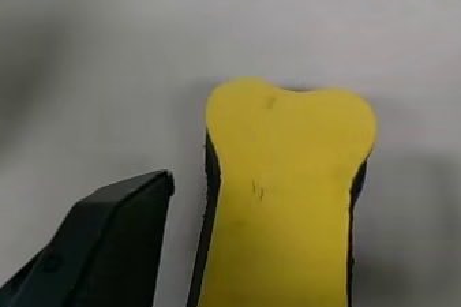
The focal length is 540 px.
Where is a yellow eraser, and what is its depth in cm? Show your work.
Location: (270, 270)
Edges: (197, 260), (351, 282)
Span in the image = √((351 - 197)² + (282 - 260)²) = 156 px
Actual span ≈ 2.9 cm
Depth = focal length × actual span / span in the image = 540 × 2.9 / 156 = 10.0 cm
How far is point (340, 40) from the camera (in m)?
0.14
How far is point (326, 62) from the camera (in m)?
0.13
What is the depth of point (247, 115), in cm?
11.1
